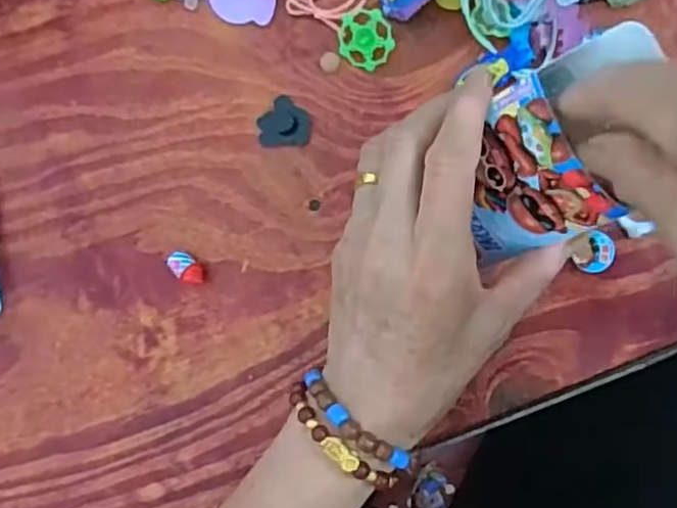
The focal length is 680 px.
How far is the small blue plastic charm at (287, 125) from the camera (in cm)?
36.6
